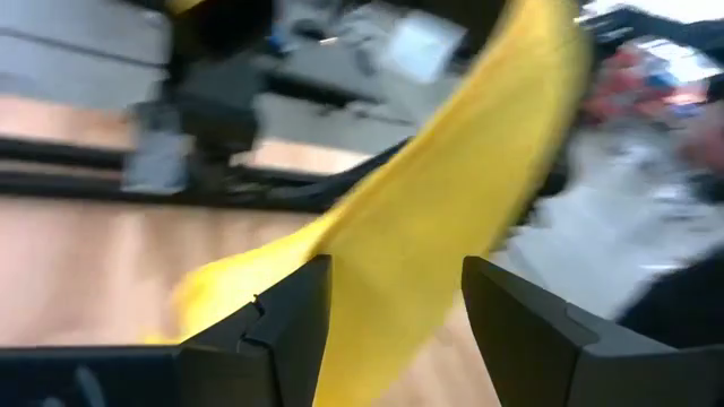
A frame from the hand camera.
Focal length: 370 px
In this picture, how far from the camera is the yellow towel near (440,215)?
11.8 cm
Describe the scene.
A bright yellow, cloth-like item stretches diagonally across the view, behind two dark gripper fingers. Beneath it is a pale wooden-looking surface with dark bars along it. The background is blurry, with grey areas and a patch of red and blue at the upper right.
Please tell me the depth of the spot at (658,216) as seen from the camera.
315.0 cm
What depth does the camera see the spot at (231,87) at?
37.4 cm
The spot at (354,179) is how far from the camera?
52.2 cm
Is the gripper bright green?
No, the gripper's fingers are black or dark grey.
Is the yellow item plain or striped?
Plain
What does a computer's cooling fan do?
It moves air through the computer to carry heat away from its parts.
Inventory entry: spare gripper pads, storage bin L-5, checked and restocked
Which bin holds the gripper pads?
The gripper pads are in storage bin L-5.
